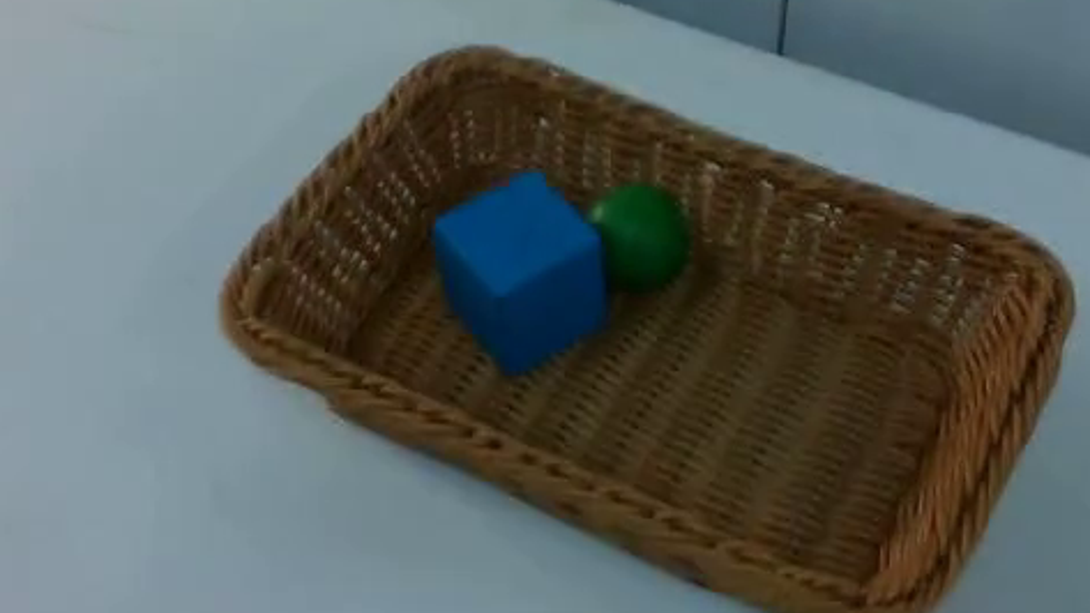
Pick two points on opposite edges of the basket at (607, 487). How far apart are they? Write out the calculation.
Actual span ≈ 29.9 cm
Edges: (321, 163), (1007, 475)
Apparent span = sqrt((1007 - 321)^2 + (475 - 163)^2) = 754 px
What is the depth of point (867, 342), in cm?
58.4
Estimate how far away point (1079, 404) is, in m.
0.58
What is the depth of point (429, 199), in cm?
62.5
